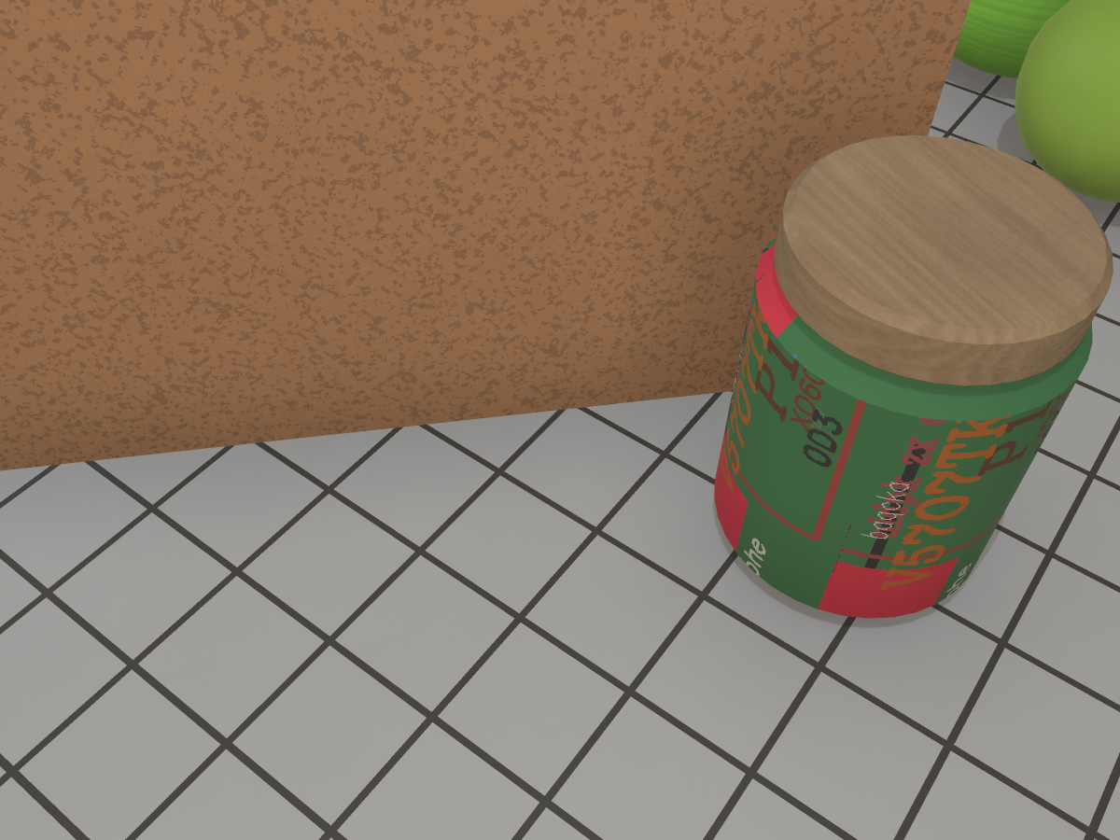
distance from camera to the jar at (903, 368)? 0.203 m or so.
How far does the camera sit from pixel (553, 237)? It's about 0.265 m away.
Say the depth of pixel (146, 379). Around 0.279 m.
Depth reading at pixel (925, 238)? Around 0.212 m.
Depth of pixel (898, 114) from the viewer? Roughly 0.253 m.
